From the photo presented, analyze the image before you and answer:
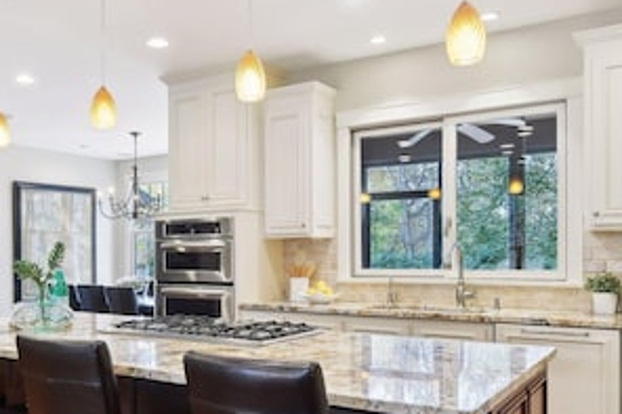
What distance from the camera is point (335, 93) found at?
5.25 metres

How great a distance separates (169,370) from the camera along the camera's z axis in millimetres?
2072

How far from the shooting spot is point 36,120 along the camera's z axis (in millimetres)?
7096

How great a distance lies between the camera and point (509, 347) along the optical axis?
8.85ft

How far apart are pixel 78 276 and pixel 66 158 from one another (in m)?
1.64

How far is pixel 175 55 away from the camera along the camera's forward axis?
500 centimetres

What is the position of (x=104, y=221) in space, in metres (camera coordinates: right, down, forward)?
(-3.05, 0.22, 9.78)

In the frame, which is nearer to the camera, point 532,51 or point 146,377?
point 146,377

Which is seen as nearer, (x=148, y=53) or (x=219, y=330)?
(x=219, y=330)

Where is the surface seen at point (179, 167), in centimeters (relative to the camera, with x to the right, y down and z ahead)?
(-104, -31, 534)

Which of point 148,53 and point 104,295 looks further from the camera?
point 104,295

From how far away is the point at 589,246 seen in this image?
172 inches

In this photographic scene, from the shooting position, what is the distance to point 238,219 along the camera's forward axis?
5008 millimetres

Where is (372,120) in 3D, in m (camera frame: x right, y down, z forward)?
(0.42, -0.61, 5.04)

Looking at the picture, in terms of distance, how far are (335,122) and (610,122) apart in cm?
188

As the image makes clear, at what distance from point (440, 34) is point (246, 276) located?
2.10m

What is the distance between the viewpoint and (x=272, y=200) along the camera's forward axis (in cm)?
509

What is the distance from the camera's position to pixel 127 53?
4.90 metres

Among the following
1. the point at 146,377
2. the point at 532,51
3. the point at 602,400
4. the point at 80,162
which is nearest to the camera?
the point at 146,377

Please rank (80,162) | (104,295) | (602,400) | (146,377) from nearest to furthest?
(146,377) → (602,400) → (104,295) → (80,162)

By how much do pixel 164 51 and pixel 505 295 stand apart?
2.86 metres

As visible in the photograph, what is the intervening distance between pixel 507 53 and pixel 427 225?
1234mm

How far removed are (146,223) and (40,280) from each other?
265 inches
